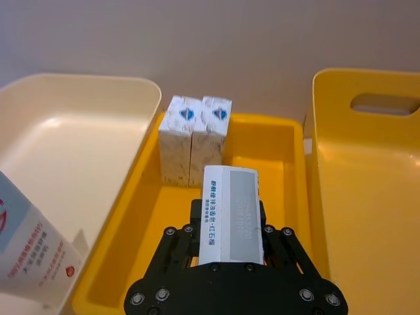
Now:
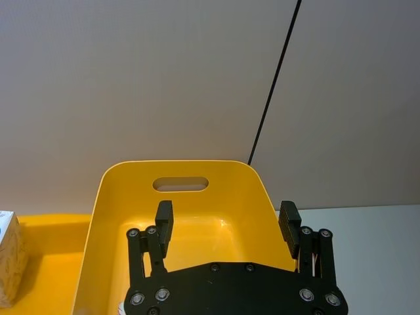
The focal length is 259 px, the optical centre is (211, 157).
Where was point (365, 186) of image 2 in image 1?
out of view
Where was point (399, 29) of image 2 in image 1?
out of view
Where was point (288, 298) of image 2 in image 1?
on the gripper
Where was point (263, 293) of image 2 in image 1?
on the gripper
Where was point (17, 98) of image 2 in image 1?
out of view
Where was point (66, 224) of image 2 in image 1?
[269, 125]
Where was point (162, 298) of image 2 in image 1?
on the gripper
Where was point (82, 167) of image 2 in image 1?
[284, 73]
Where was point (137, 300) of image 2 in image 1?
on the gripper
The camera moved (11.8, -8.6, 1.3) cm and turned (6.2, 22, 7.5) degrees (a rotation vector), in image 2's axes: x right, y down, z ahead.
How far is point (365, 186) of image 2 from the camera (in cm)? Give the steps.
Same point in image 1: out of view, so can't triangulate
Estimated depth ~ 45.3 cm
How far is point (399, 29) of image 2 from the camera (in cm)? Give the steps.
Same point in image 1: out of view, so can't triangulate
Estimated depth ~ 26.8 cm
